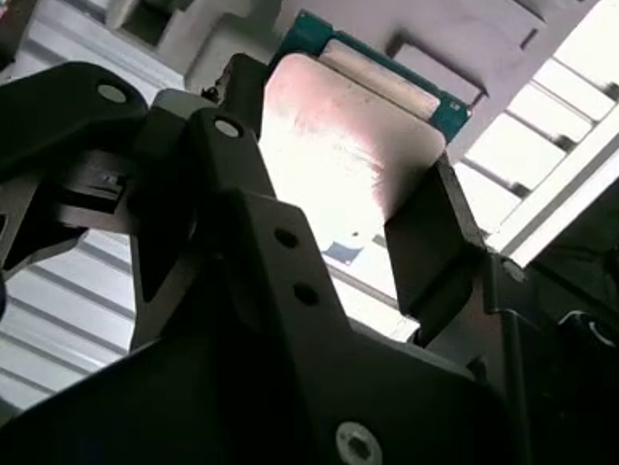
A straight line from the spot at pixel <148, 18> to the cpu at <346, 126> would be 21.8 cm long.
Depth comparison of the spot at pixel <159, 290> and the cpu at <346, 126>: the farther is the cpu at <346, 126>.
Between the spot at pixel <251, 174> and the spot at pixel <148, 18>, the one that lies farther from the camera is the spot at pixel <148, 18>.
